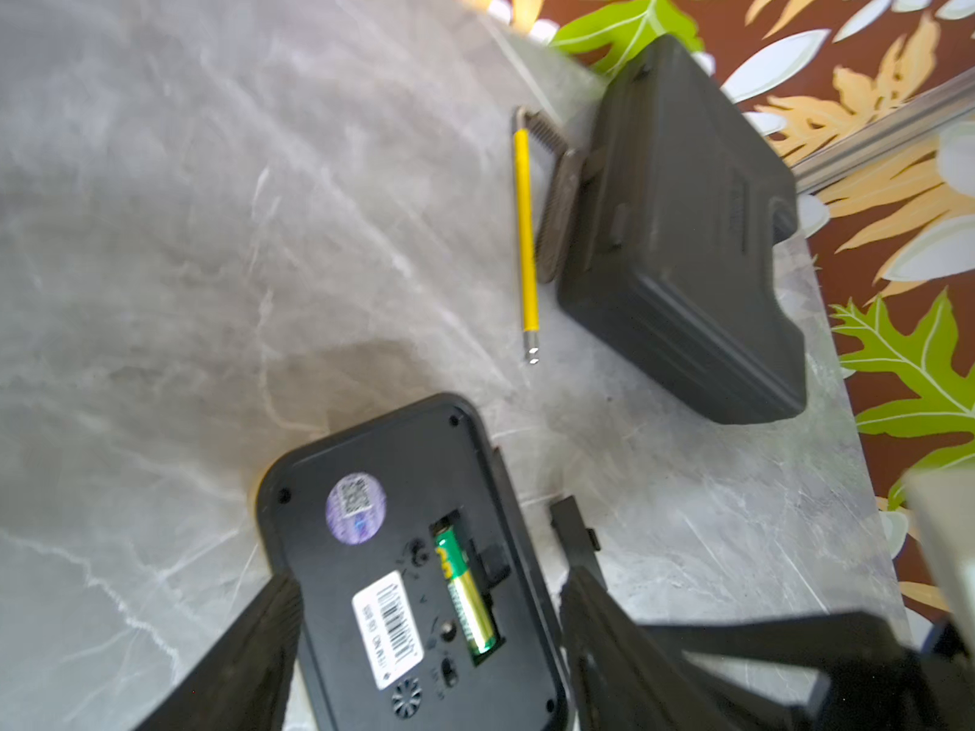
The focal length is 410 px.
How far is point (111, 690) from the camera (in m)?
0.140
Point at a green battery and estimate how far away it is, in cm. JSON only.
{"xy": [471, 607], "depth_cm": 16.8}
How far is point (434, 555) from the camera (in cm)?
16.5
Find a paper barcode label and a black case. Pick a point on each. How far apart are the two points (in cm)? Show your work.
Paper barcode label: at (381, 607), depth: about 15.1 cm
Black case: at (686, 211), depth: about 26.3 cm
Difference in the image plane: about 25.3 cm
Depth difference = 26.3 - 15.1 = 11.2 cm
Total distance = sqrt(difference in the image plane^2 + depth difference^2) = sqrt(25.3^2 + 11.2^2) = 27.7 cm
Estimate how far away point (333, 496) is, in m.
0.152
